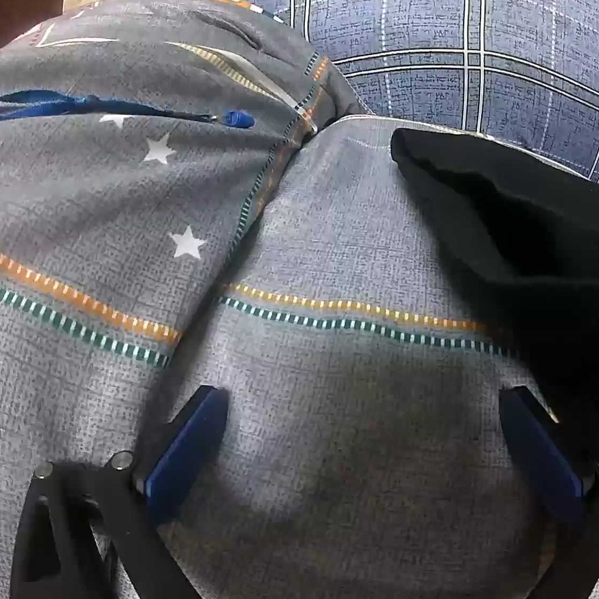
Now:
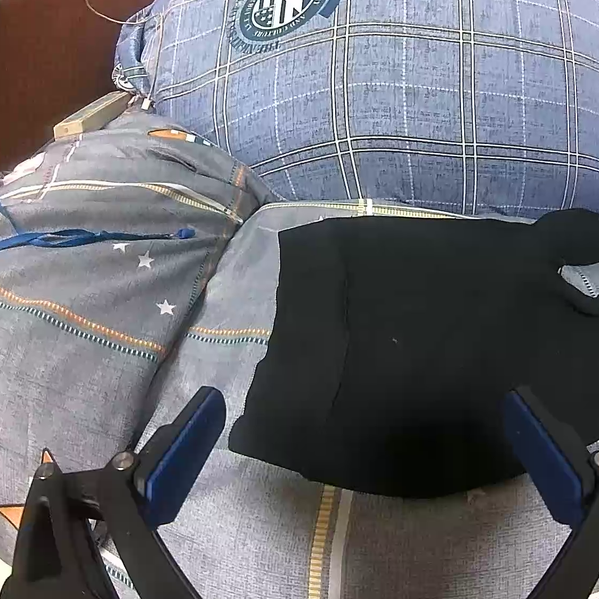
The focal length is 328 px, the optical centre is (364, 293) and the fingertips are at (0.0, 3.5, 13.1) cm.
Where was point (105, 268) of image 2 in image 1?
[76, 155]
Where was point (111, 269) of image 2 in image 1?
[87, 159]
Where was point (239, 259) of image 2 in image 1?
[320, 176]
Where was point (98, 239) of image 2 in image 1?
[79, 109]
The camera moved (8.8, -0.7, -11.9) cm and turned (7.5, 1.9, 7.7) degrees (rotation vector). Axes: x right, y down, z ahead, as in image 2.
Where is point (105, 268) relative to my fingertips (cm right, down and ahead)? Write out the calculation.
Match in image 1: (76, 155)
Lens distortion: too large to triangulate
Depth ≈ 20.1 cm
Right of the camera ≈ -20.7 cm
Down from the camera ≈ -2.0 cm
From the fingertips = (right, down, depth) - fingertips = (-20.7, -2.0, 20.1) - (0.0, 3.5, 13.1) = (-20.7, -5.5, 7.0) cm
Between the fingers? no
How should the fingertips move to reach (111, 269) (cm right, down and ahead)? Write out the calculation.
Match in image 1: (87, 159)
Lens distortion: too large to triangulate
Depth ≈ 20.5 cm
Right of the camera ≈ -20.3 cm
Down from the camera ≈ -1.9 cm
From the fingertips = (right, down, depth) - fingertips = (-20.3, -1.9, 20.5) - (0.0, 3.5, 13.1) = (-20.3, -5.4, 7.4) cm
Between the fingers? no
